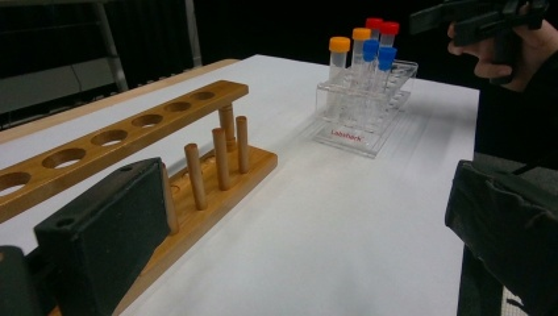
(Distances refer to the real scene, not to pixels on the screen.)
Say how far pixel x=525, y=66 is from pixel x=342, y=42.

It comes to 23.9 cm.

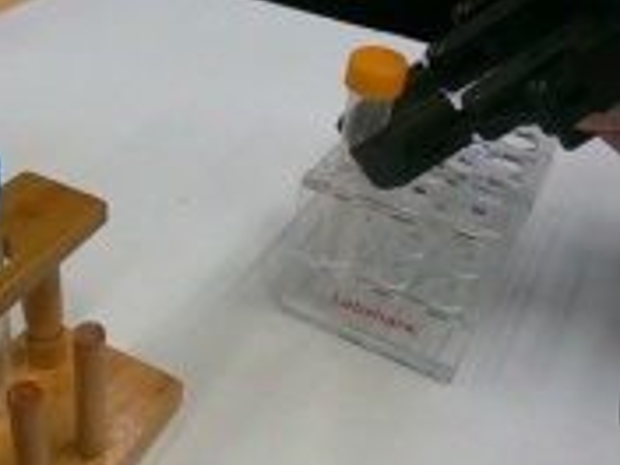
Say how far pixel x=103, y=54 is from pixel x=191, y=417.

It comes to 32.6 cm.

